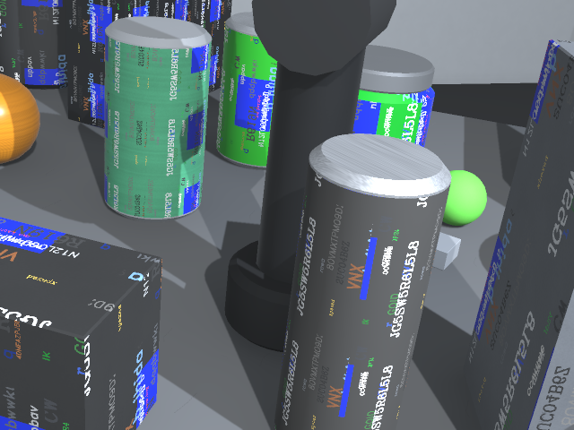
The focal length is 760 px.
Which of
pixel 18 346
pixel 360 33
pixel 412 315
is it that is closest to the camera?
pixel 18 346

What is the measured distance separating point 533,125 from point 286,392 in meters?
0.154

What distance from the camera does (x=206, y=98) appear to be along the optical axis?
1.604 ft

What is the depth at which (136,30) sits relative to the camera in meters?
0.459

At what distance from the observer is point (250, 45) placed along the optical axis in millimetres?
557

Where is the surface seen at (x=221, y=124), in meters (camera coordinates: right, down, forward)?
(-0.052, -0.072, 0.603)

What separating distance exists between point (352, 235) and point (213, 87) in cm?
52.8

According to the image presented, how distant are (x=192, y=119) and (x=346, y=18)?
0.187 meters

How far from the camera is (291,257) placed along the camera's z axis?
1.235ft

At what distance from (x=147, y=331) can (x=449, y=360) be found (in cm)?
16.8

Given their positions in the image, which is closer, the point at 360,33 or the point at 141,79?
the point at 360,33

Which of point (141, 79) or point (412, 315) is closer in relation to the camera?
point (412, 315)

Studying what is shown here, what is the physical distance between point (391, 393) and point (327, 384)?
2.7 cm

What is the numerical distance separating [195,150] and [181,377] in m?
0.177

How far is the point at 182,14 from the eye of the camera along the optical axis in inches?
26.55

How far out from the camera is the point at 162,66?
0.452m

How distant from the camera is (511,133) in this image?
756 millimetres

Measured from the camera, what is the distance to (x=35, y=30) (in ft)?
2.255

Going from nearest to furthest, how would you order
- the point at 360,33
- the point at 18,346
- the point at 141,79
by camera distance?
the point at 18,346 → the point at 360,33 → the point at 141,79

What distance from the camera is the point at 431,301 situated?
450mm

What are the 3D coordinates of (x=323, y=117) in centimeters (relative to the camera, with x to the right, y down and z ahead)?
(1.6, -4.4, 34.5)

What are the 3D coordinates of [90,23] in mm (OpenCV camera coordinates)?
(-158, -154, 610)

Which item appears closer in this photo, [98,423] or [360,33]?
[98,423]
